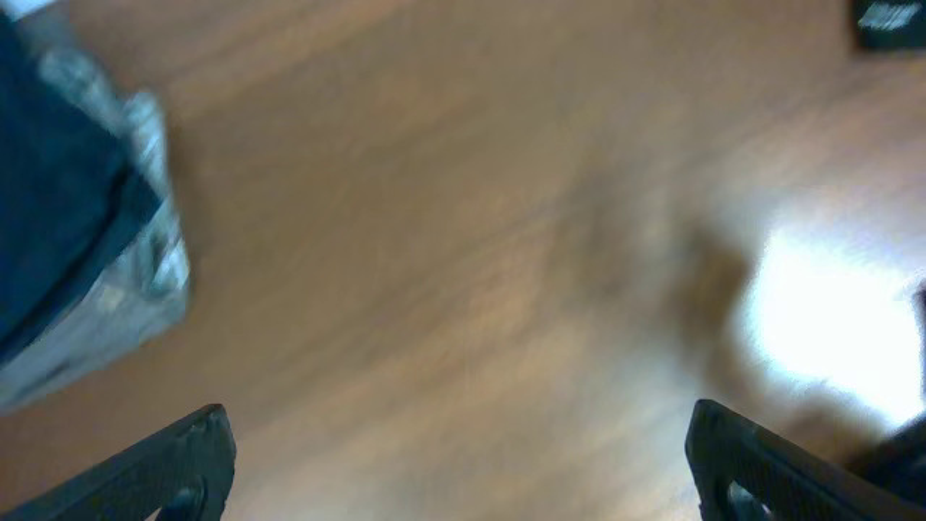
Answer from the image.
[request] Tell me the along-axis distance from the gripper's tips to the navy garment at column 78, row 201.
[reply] 270 mm.
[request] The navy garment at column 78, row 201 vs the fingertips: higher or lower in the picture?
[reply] Higher.
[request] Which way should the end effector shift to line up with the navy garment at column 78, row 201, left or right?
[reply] Left.
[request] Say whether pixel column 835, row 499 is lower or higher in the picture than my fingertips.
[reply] Lower.
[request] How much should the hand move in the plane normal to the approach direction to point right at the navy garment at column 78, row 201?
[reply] Left by 297 mm, down by 44 mm.
